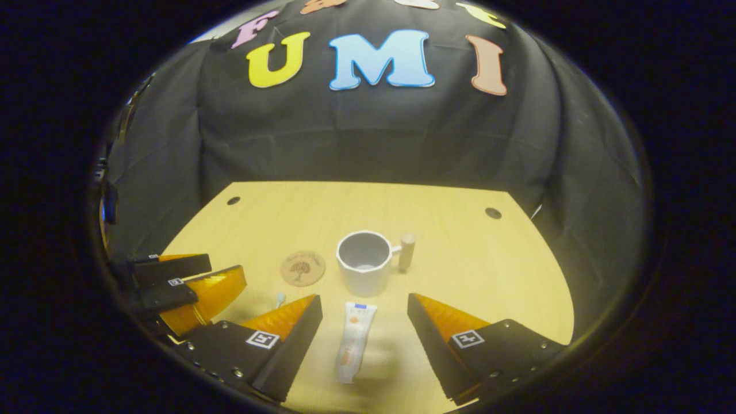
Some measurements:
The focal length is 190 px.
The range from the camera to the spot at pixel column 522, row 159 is fifty-three centimetres.
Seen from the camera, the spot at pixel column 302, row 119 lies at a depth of fifty-eight centimetres.
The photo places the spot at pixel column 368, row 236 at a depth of twenty-eight centimetres.
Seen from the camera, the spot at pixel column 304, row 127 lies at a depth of sixty centimetres.
